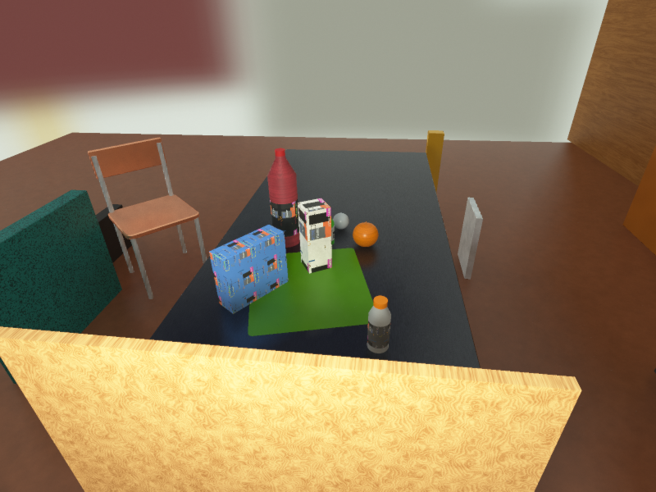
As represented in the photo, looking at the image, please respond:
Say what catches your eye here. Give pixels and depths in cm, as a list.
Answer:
- box (249,267): 99.5 cm
- bottle (284,198): 119.8 cm

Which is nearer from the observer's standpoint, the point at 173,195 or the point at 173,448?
the point at 173,448

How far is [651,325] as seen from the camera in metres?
2.179

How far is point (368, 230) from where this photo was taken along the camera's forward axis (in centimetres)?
123.7

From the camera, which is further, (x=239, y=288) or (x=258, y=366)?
(x=239, y=288)

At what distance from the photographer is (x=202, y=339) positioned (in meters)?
0.935

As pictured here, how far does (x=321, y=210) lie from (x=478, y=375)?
0.673 meters

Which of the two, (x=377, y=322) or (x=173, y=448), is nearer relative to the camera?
(x=173, y=448)

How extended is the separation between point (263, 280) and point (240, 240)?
12.4cm

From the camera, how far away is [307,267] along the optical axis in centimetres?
115.6

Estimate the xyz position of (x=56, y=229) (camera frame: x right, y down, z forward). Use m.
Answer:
(-1.373, -0.085, 1.994)

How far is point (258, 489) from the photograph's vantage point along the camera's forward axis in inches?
26.48

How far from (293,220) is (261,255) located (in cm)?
26.5

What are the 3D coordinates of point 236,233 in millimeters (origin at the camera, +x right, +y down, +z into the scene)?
(-318, -44, 1376)

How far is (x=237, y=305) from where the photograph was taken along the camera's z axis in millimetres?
1009

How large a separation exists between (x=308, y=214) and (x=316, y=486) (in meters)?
0.634

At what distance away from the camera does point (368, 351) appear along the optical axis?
89.3 cm

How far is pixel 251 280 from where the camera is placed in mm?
1014
